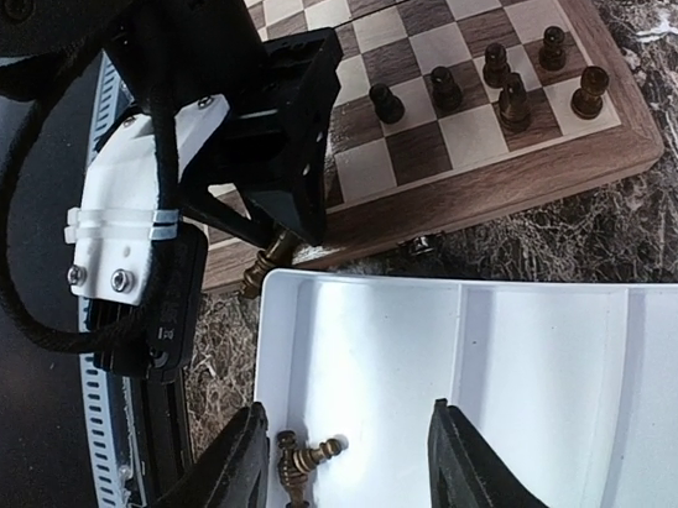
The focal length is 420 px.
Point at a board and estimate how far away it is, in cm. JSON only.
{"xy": [415, 1], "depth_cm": 24.2}
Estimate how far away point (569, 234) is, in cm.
20.7
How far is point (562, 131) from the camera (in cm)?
19.7
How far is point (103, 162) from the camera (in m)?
0.132
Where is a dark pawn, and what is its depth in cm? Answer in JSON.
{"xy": [390, 109], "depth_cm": 22.2}
